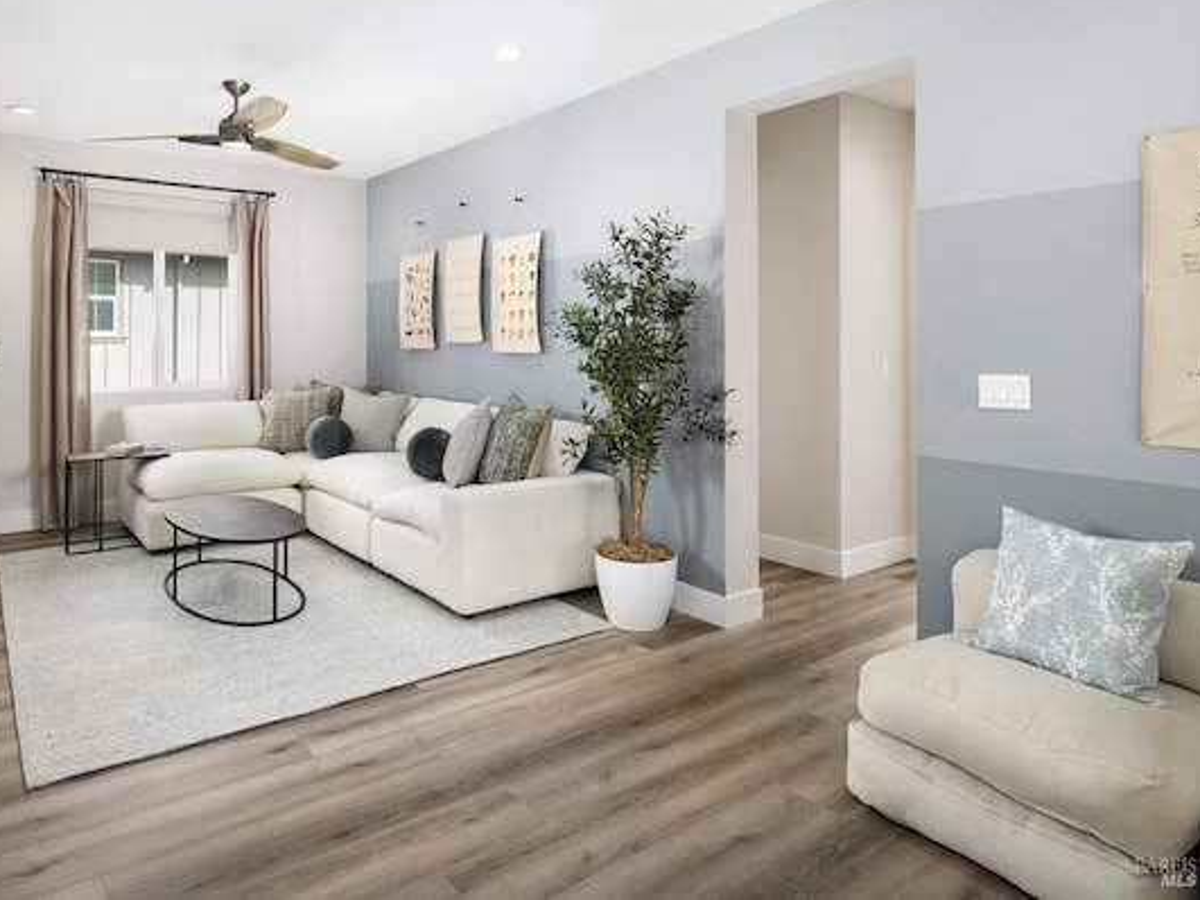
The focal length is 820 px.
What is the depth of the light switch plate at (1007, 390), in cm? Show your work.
Edge pixels: (977, 392), (1031, 392)
True span ~ 18.1 cm
Span in pixels = 1031 - 977 = 54 px
Distance from the camera = focal length * true span / span in pixels = 820 * 18.1 / 54 = 274.9 cm
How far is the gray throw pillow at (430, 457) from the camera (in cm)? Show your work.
Edge pixels: (430, 426), (430, 480)
True span ~ 31.0 cm
Span in pixels = 480 - 426 = 54 px
Distance from the camera = focal length * true span / span in pixels = 820 * 31.0 / 54 = 470.7 cm
